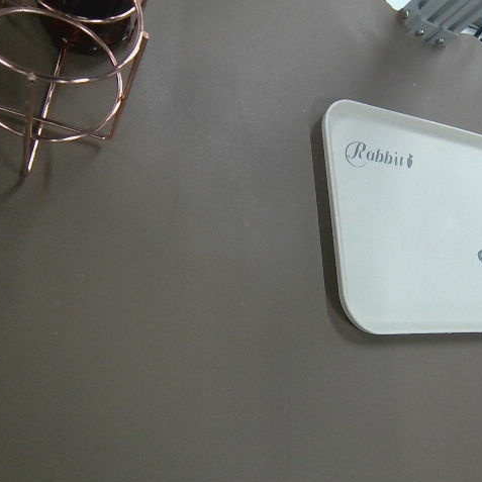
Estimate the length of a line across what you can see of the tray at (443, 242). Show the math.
Real size ≈ 22.2 cm
Opposite edges: (434, 122), (455, 332)
Size in pixels = √((455 - 434)² + (332 - 122)²) = 211 px
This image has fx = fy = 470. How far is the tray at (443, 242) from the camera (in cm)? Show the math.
Distance from the camera = focal length × real size / size in pixels = 470 × 22.2 / 211 = 49.5 cm
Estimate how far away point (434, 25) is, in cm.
52.2
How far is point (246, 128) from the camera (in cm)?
40.0
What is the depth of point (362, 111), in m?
0.460
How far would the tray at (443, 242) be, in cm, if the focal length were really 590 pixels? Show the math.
Distance from the camera = focal length × real size / size in pixels = 590 × 22.2 / 211 = 62.1 cm
